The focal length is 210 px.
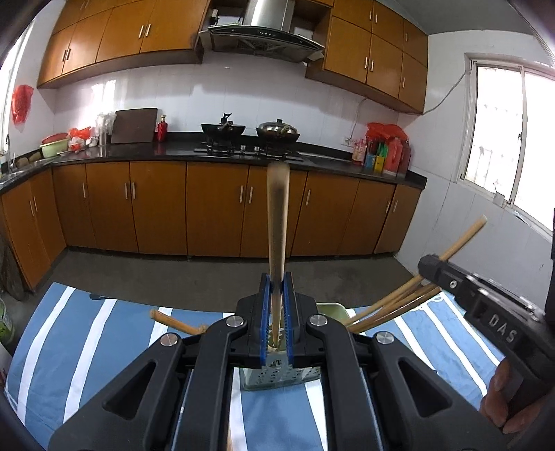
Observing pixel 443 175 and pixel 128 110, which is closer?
pixel 128 110

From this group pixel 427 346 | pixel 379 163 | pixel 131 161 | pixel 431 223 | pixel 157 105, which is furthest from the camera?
pixel 379 163

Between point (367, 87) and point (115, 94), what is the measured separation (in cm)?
215.4

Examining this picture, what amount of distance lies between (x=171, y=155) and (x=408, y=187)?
5.949ft

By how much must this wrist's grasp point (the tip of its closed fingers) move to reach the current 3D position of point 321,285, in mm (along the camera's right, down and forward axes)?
(316, 393, 1336)

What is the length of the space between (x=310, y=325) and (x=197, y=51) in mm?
1699

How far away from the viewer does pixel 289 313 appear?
83mm

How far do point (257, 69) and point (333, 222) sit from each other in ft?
4.60

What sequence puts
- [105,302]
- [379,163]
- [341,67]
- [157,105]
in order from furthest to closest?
1. [379,163]
2. [157,105]
3. [341,67]
4. [105,302]

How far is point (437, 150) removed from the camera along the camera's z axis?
1.43m

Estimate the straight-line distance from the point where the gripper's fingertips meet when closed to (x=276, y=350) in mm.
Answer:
117

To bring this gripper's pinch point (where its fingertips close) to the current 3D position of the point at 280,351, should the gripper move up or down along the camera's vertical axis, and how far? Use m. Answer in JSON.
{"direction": "down", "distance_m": 0.097}

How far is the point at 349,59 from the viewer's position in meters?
1.19

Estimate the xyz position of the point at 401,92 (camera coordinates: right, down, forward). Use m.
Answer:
(1.091, -1.171, 1.377)

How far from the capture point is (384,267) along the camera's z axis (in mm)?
1781

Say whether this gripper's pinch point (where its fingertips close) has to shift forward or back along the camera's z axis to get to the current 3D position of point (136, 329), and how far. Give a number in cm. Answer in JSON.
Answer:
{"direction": "forward", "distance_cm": 16.4}

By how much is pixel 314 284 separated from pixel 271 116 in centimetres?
138.4

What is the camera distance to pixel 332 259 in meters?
1.79

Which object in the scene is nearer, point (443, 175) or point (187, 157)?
point (187, 157)

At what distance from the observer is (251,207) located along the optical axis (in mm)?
1366

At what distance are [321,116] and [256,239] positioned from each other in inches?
48.37

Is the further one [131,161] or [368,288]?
[368,288]

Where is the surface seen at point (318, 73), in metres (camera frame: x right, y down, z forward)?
(0.322, -1.179, 1.332)

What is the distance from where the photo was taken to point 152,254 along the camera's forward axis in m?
1.43

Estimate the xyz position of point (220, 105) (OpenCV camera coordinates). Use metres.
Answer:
(-0.462, -0.972, 1.504)

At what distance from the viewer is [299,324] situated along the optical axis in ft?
0.25

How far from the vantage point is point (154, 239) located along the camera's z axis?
130.3cm
